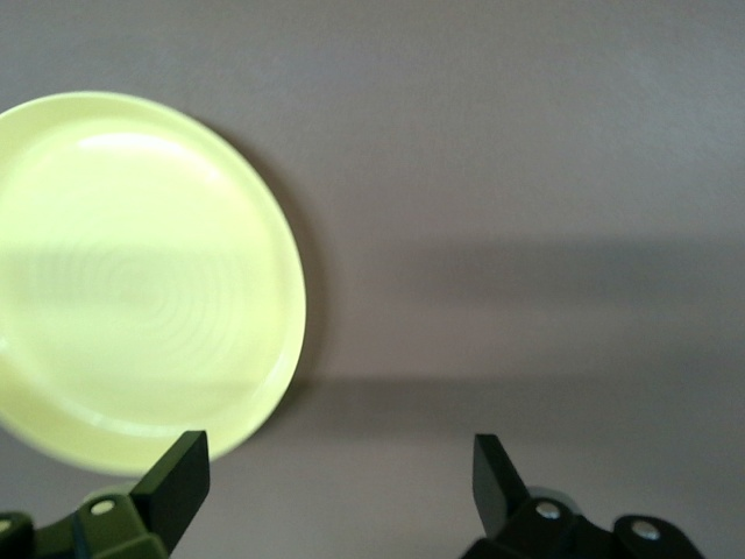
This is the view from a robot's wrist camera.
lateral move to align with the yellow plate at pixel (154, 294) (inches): 4 left
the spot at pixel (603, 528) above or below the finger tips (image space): below
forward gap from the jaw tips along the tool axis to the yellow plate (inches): 3
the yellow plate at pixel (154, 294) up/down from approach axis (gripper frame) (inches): 2 up
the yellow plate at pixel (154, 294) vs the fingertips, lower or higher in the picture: higher
